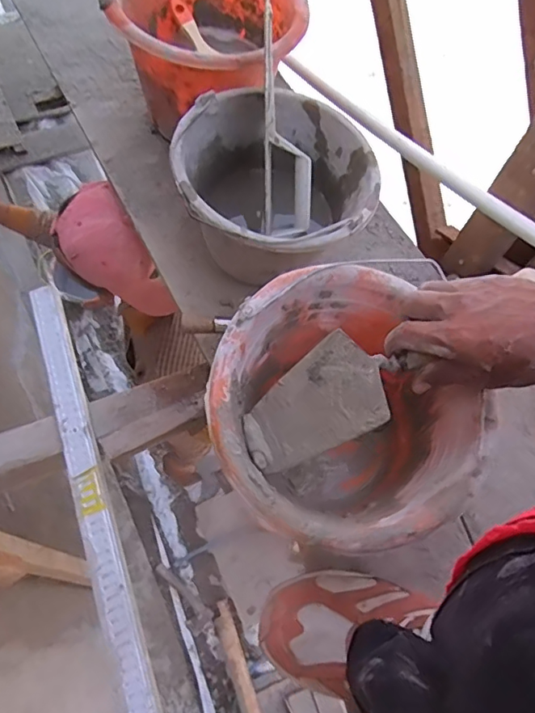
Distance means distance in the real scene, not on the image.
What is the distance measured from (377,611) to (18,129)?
273.6 centimetres

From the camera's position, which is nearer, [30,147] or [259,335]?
[259,335]

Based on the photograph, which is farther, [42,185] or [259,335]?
[42,185]

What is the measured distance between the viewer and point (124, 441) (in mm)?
609

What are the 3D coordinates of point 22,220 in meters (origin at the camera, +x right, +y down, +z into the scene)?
(-0.605, -0.336, 1.259)

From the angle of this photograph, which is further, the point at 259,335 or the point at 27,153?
the point at 27,153

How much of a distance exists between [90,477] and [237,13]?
2.469 ft

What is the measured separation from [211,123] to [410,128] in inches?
14.44

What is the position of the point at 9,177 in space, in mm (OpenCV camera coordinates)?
(-1249, -866, 2472)

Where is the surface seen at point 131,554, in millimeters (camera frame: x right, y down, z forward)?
(-550, 798, 2064)

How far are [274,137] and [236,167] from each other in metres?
0.10

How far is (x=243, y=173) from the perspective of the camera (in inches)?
28.81

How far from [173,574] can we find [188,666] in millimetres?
348

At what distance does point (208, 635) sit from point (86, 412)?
1.79 metres

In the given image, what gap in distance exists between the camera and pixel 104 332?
2.34 m

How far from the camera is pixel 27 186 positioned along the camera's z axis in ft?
8.24

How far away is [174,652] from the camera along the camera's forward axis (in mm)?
2029

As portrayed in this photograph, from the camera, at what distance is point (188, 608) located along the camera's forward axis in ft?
6.89

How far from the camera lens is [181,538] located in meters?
2.17

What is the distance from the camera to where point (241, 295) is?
0.74 meters

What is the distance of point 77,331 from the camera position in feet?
7.56

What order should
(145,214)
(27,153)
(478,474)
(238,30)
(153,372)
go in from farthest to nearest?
(27,153) > (153,372) > (238,30) > (145,214) > (478,474)

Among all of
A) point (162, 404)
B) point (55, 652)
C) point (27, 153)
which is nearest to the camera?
point (162, 404)
